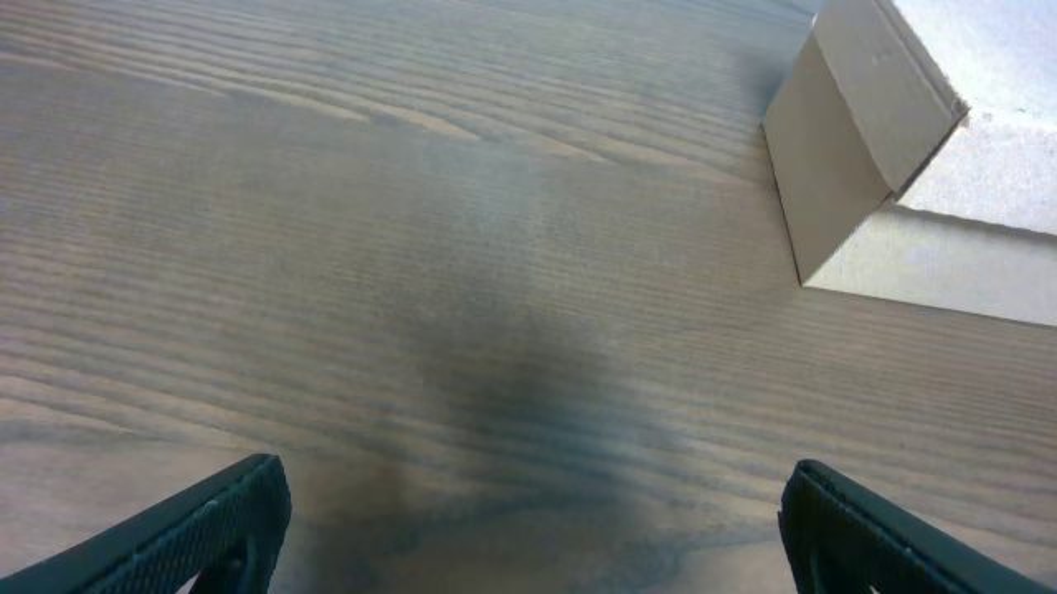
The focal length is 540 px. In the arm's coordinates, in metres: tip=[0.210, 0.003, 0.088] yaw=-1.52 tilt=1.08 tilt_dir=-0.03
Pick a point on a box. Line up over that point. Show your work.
Box: pixel (912, 117)
Spot straight below the gripper: (487, 573)
Error right in the image ≈ 0.145 m
Error up in the image ≈ 0.144 m
Image right, in the arm's axes = (cos(yaw), sin(yaw)) = (cos(-1.52), sin(-1.52)) = (0.051, -0.999)
Image up, in the arm's axes = (-sin(yaw), cos(yaw)) = (0.999, 0.051)
Move = error right × image right + error up × image up = 0.145 × (0.051, -0.999) + 0.144 × (0.999, 0.051) = (0.151, -0.138) m
New position = tip + move = (0.210, 0.003) + (0.151, -0.138) = (0.361, -0.135) m
Length of the move = √(0.151² + (-0.138)²) = 0.205 m
Already lined up (within 0.02 m)? 0.205 ≥ 0.02, so no
